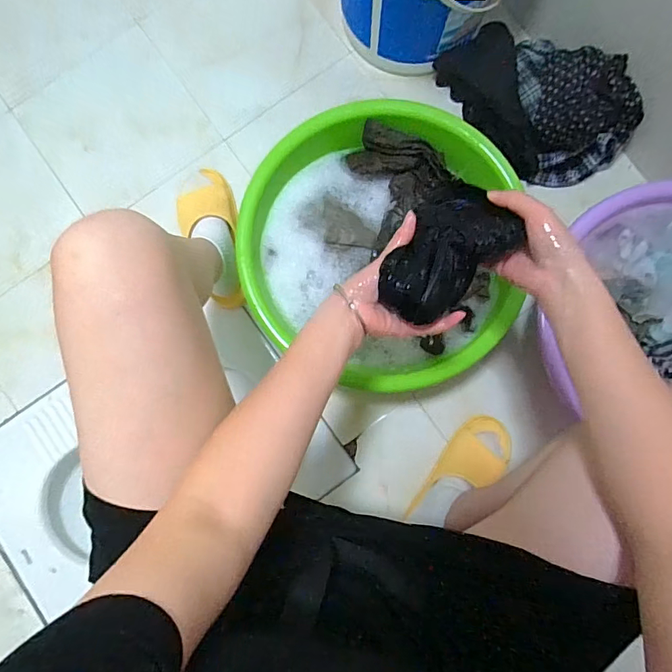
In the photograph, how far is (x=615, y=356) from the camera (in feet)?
1.275

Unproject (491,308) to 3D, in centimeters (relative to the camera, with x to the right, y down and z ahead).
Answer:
(23.9, -4.2, 70.8)

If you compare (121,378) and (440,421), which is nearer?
(121,378)

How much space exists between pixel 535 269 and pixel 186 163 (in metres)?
0.690

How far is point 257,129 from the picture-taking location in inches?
34.57

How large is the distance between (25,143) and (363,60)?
659mm

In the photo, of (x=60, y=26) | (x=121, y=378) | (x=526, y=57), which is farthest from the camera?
(x=60, y=26)

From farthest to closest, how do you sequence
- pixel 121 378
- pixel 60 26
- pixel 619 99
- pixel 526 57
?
1. pixel 60 26
2. pixel 526 57
3. pixel 619 99
4. pixel 121 378

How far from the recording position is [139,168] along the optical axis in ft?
2.858

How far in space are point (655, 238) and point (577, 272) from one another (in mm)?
414

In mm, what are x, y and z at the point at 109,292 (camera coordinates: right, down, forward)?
(-166, -32, 338)

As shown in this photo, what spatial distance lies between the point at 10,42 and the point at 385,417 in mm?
1019

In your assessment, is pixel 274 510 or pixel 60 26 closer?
pixel 274 510

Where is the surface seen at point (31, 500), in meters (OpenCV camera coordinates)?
(-0.553, 0.299, 0.838)

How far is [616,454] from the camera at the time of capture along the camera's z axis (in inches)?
14.59

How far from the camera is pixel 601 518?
41.2 cm

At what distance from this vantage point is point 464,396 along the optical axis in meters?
0.819

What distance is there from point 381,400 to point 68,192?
70.1 cm

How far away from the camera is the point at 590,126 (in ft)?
2.489

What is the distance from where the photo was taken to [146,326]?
0.356m

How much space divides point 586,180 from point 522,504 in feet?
2.172

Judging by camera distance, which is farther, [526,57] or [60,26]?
[60,26]

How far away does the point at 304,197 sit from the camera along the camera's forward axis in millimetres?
763
